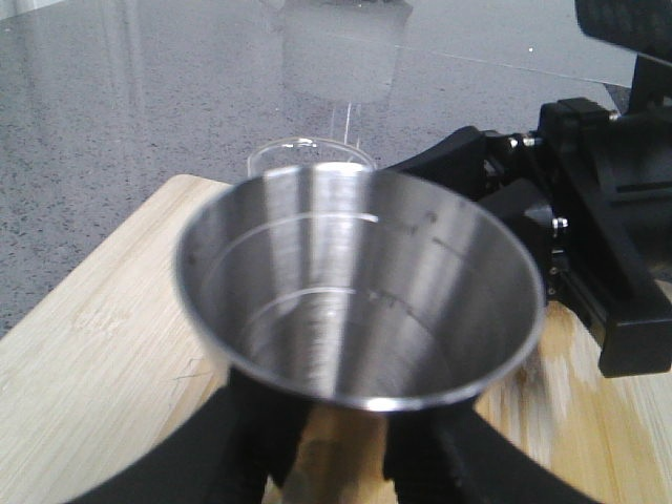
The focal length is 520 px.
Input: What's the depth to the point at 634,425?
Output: 19.1 centimeters.
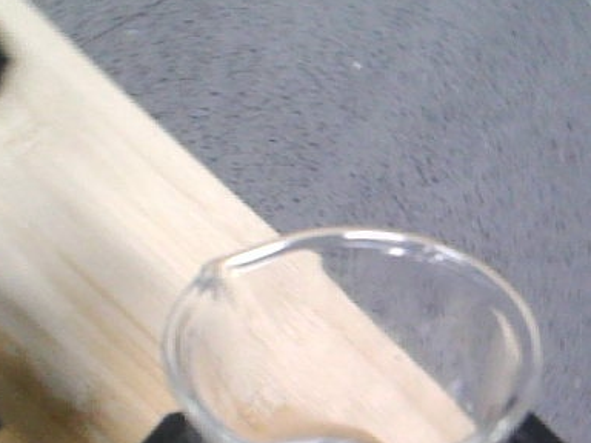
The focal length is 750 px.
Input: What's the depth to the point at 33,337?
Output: 27.6 centimeters.
